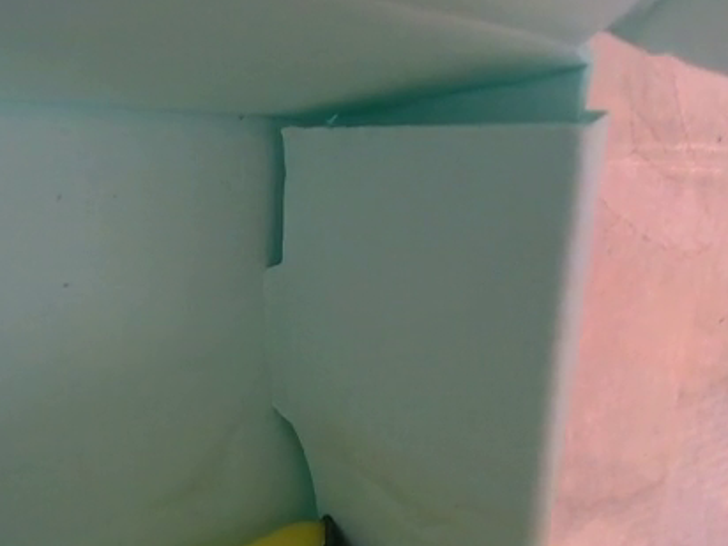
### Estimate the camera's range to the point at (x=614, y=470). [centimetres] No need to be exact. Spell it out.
Fifteen centimetres

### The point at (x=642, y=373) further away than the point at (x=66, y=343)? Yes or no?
Yes

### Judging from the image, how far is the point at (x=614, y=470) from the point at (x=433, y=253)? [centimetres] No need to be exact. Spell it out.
Eleven centimetres

